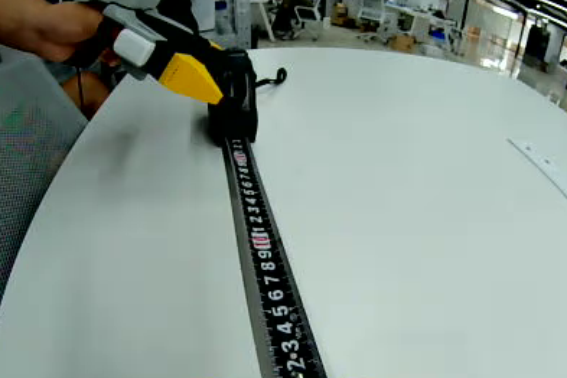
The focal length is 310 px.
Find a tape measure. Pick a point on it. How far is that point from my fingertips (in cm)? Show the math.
Where the fingertips would meet: pixel (296, 373), depth: about 12.5 cm
Tape measure: pixel (293, 370), depth: about 12.4 cm
Ahead = object depth - fingertip depth = 12.4 - 12.5 = -0.1 cm
Right of the fingertips: about -0.1 cm
Down from the fingertips: about -0.2 cm
Distance = sqrt(ahead^2 + right^2 + down^2) = sqrt((-0.1)^2 + (-0.1)^2 + (-0.2)^2) = 0.2 cm
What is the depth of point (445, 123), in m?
0.341
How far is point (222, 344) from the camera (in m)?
0.145
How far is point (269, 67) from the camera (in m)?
0.457
